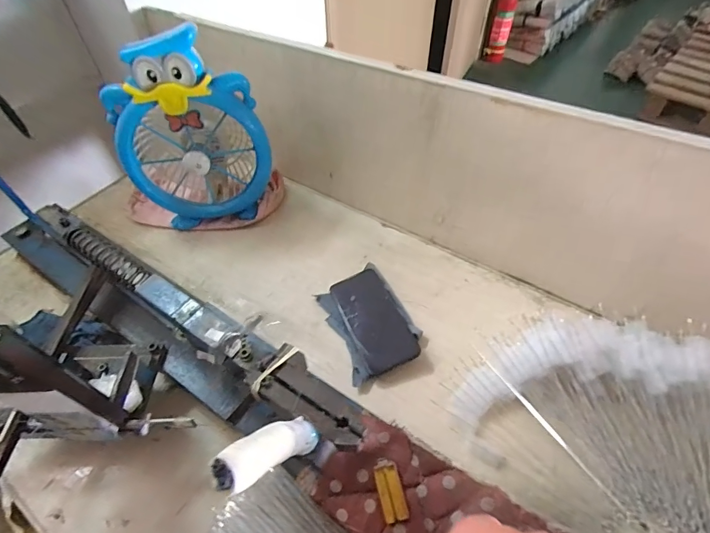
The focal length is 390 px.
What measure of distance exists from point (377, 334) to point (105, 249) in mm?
357

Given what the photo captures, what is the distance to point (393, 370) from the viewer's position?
0.527m

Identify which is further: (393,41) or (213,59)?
(393,41)

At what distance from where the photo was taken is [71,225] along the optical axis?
1.594 ft

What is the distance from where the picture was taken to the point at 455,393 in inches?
19.51

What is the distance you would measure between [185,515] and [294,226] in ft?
1.495

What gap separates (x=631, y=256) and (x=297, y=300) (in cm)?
45.3

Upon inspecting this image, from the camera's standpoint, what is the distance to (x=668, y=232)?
0.445 meters

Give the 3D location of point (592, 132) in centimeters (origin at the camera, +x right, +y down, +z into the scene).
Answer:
(26.2, -14.7, 42.7)

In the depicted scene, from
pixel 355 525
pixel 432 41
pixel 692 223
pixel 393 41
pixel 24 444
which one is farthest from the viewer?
pixel 432 41

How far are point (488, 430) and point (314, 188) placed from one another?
1.671ft

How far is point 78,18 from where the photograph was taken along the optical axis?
0.842 meters

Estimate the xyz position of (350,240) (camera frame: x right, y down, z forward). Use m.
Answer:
(-0.009, -0.046, 0.674)

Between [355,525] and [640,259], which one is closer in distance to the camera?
[355,525]

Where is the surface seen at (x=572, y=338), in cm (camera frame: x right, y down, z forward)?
(26.4, 8.8, 47.1)

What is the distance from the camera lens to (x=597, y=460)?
436mm

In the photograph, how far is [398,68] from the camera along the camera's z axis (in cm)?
50.5

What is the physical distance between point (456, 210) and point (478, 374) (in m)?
0.255

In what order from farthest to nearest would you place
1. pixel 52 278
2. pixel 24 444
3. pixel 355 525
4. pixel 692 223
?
pixel 52 278 → pixel 24 444 → pixel 692 223 → pixel 355 525

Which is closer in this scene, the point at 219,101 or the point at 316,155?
the point at 219,101

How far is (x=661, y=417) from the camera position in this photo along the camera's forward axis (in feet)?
1.474

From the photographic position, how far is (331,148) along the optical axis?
2.199 ft

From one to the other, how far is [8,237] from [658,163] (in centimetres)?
95.8
